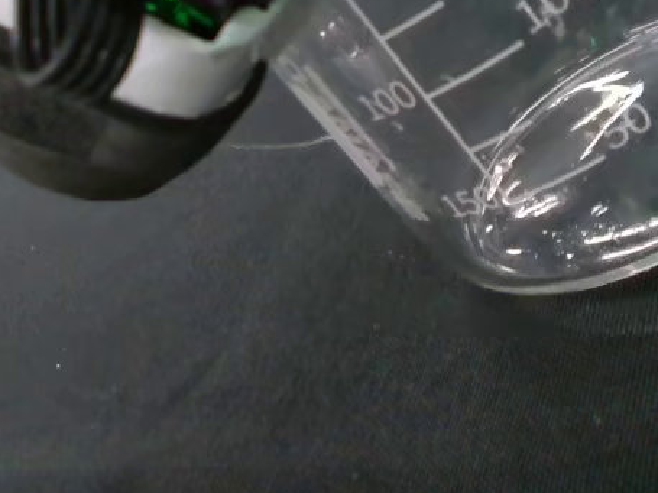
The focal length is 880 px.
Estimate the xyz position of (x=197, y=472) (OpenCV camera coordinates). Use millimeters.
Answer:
(-24, 41, 162)

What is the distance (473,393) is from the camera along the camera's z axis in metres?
0.133

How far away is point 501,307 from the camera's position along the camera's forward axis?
14.3 centimetres

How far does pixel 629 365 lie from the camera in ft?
0.393

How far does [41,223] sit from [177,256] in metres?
0.120

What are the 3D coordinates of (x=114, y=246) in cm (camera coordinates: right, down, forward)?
(-6.5, 0.0, 26.6)

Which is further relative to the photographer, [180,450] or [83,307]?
[83,307]

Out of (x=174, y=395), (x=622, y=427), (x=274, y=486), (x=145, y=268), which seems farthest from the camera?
(x=145, y=268)

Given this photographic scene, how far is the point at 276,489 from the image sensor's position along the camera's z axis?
0.145 m

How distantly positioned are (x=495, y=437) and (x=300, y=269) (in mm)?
73

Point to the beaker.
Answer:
(564, 148)

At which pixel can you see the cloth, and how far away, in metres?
(177, 422), 0.177 metres

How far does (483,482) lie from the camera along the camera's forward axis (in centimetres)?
12.1

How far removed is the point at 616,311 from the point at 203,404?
0.084 metres

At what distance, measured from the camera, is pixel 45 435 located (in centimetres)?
20.8

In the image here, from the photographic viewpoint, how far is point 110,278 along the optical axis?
251mm

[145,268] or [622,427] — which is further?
[145,268]

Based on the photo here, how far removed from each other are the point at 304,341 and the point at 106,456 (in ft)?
0.170

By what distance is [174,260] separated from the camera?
232 millimetres
